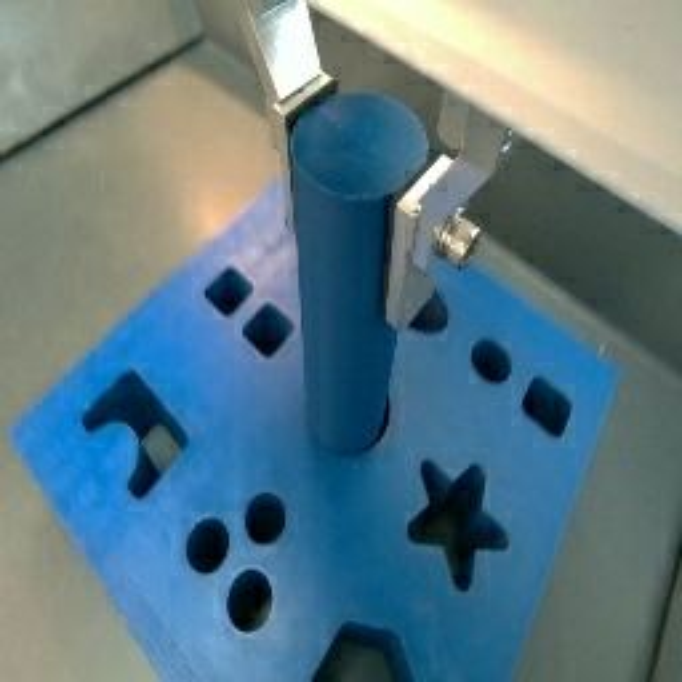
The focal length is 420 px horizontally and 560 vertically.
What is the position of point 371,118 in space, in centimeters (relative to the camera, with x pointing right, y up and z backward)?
(1.1, 4.7, -11.7)

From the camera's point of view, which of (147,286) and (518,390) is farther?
(147,286)

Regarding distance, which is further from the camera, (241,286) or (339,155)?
(241,286)

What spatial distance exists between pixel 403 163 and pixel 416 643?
0.140 metres

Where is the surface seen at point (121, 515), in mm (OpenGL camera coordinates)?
(-95, -59, -185)

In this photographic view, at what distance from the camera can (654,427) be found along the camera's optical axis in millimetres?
267

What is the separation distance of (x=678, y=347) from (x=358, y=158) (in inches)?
10.86

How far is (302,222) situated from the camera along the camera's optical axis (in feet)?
0.388

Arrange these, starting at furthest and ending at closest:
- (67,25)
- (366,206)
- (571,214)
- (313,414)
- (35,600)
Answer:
(67,25), (571,214), (35,600), (313,414), (366,206)

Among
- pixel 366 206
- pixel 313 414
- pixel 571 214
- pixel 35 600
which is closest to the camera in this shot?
pixel 366 206

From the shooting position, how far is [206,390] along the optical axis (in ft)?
0.702

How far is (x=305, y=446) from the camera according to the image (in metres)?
0.202

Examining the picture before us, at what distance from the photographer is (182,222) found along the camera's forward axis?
12.99 inches

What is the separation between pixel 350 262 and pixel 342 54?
0.930 ft

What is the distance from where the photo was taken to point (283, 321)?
0.788ft

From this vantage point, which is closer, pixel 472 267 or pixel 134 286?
pixel 472 267

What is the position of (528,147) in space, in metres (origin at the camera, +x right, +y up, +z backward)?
(0.132, 0.098, -0.280)

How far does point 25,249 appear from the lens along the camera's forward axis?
0.314 meters

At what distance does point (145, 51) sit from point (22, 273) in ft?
0.711

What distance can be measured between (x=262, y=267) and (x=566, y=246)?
0.694 ft

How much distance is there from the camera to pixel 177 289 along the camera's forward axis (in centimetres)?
24.2

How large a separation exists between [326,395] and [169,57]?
0.400 metres

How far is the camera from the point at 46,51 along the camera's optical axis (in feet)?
1.218
